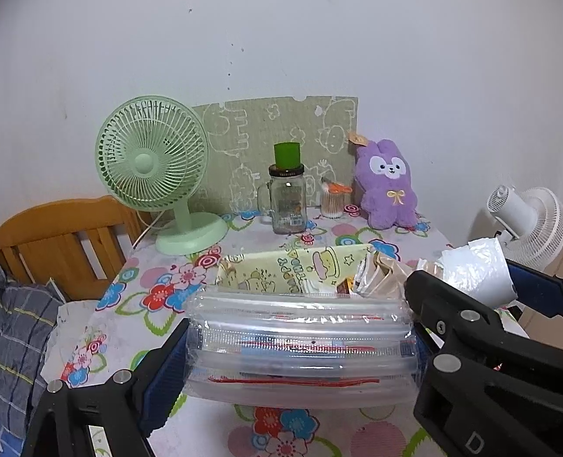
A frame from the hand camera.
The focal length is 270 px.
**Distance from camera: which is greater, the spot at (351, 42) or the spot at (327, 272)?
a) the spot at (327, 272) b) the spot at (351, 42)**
b

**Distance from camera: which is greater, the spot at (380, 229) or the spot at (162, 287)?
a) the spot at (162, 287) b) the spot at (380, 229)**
b

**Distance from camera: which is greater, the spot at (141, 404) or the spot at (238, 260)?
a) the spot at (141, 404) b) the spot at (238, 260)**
b

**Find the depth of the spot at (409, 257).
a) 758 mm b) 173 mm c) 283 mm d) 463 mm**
d

